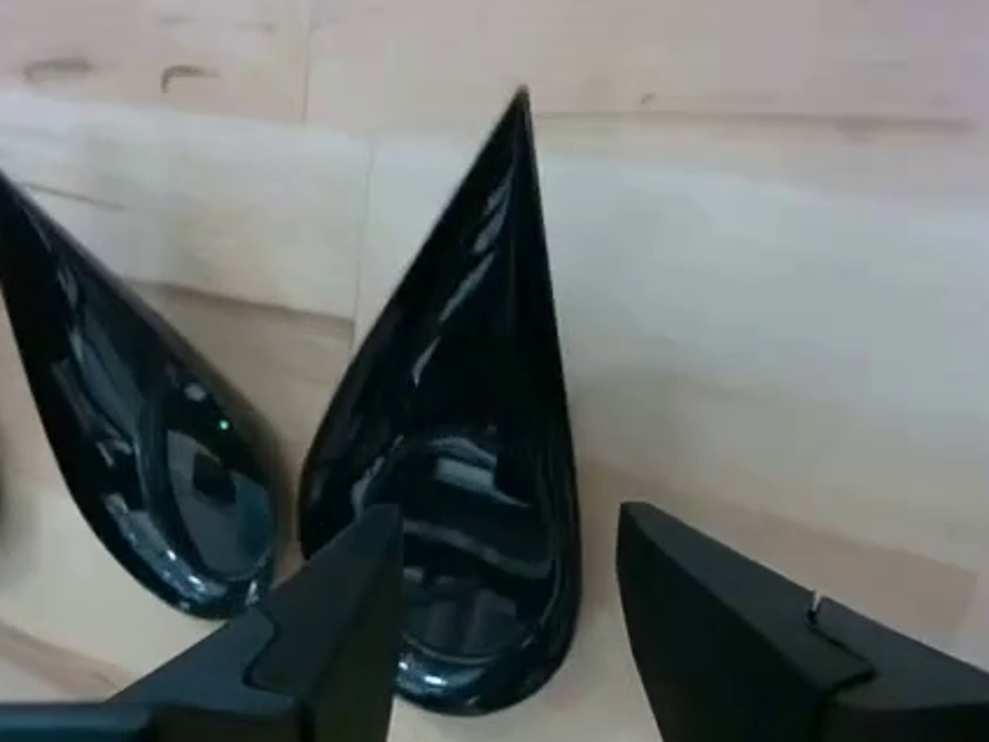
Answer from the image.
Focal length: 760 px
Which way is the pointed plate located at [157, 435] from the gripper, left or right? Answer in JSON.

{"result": "left"}

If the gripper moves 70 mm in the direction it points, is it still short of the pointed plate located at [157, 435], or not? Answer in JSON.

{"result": false}

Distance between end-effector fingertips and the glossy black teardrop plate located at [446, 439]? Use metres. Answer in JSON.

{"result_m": 0.019}

